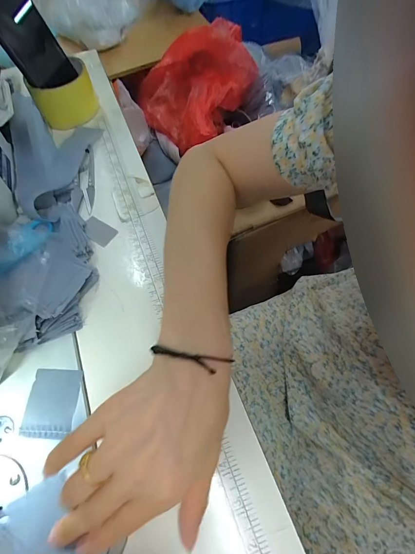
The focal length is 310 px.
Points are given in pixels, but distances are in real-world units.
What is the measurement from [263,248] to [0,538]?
59.9cm

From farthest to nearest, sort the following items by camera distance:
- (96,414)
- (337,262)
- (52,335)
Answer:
(337,262), (52,335), (96,414)

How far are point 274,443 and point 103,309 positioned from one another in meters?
0.36

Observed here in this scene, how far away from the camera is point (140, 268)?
1.085ft

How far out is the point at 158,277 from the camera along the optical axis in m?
0.33

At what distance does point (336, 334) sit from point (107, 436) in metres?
0.35

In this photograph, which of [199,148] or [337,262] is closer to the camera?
[199,148]

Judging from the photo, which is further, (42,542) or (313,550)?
(313,550)

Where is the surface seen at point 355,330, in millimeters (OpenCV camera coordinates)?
(199, 73, 424)

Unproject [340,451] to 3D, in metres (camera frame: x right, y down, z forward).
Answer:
(0.183, 0.241, 0.434)

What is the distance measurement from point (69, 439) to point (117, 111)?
42.3 cm

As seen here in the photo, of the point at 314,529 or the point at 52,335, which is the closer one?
the point at 52,335

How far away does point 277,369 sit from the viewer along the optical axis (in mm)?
504

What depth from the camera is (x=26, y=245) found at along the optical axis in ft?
1.03

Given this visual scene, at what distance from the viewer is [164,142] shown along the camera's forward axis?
575 millimetres

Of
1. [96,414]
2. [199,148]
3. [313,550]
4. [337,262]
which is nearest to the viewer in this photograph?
[96,414]

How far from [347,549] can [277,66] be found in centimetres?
76.7

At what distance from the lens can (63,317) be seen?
0.29m

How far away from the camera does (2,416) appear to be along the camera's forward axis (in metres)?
0.26

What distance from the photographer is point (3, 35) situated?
441 millimetres

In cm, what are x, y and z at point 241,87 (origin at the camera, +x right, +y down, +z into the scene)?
(6.3, -35.1, 58.3)

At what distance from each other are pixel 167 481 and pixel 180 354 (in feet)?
0.25

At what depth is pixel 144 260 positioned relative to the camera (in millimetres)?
336
